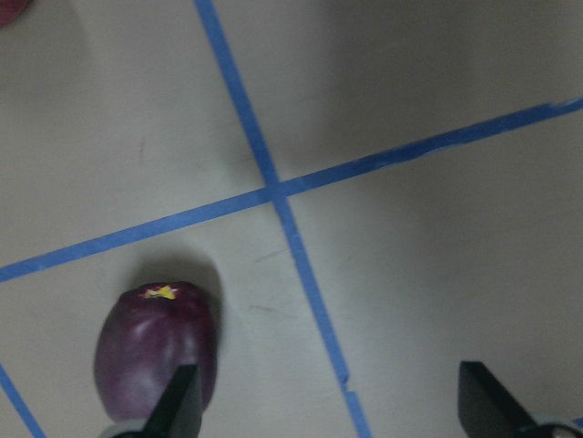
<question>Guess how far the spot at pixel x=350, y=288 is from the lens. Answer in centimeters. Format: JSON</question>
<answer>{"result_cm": 29.4}</answer>
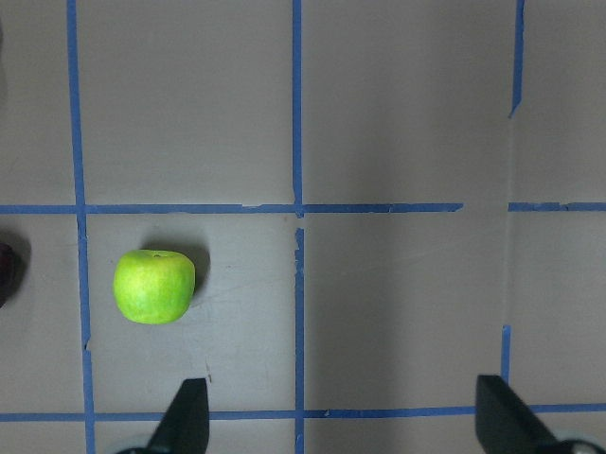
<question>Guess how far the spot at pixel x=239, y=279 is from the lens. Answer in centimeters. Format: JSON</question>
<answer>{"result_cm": 49.5}</answer>
